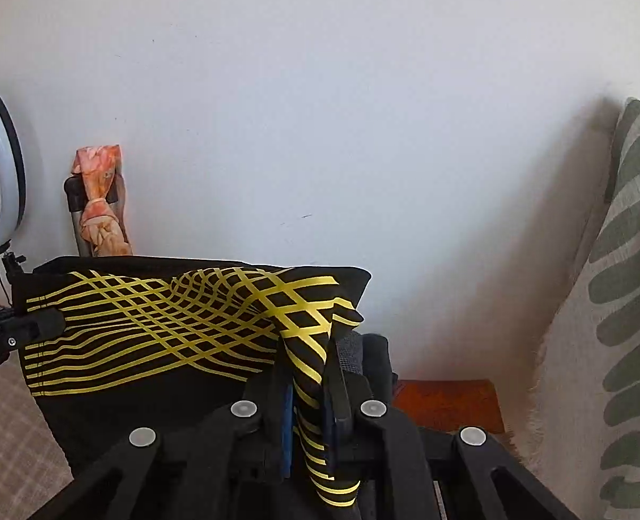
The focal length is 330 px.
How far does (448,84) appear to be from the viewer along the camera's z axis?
0.780 feet

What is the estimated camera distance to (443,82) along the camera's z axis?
0.238 meters

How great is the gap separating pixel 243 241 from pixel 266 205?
0.051 metres

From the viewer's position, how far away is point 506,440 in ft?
1.105

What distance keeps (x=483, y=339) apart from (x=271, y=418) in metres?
0.378

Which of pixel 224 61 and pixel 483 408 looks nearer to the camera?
pixel 224 61

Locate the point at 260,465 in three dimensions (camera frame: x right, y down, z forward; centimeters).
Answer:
(-1.3, 4.7, 6.4)

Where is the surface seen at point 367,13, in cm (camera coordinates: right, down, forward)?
(4.3, -20.4, 21.4)

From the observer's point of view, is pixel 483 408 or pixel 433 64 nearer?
pixel 433 64

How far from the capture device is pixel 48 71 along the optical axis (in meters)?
0.244

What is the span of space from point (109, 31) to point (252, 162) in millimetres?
224

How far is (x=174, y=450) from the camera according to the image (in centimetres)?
6.1

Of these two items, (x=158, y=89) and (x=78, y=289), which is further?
(x=158, y=89)

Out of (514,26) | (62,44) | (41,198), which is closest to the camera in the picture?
(514,26)

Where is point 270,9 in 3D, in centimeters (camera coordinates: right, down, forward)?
(-3.9, -21.4, 21.8)

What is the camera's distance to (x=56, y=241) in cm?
37.3

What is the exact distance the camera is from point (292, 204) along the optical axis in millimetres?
314

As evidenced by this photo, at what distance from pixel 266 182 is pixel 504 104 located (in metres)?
0.239

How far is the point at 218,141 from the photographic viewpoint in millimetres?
288

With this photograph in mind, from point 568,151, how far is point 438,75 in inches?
6.10

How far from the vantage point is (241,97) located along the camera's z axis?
0.264 meters

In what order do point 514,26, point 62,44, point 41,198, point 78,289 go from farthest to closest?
point 41,198 > point 62,44 > point 514,26 > point 78,289

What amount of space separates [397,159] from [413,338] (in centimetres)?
22.0
